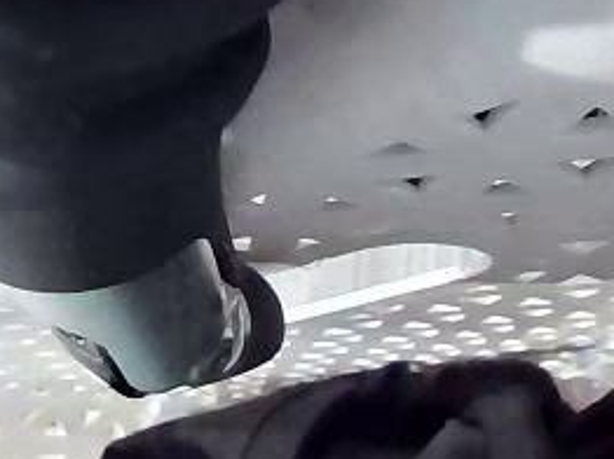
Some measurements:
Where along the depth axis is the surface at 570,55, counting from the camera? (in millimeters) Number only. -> 75
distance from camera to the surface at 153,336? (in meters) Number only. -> 0.094
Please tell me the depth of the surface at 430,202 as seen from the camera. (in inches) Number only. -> 4.3
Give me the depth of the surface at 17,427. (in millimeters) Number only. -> 205
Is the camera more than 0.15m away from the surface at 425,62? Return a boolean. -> false
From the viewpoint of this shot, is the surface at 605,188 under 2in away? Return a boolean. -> false
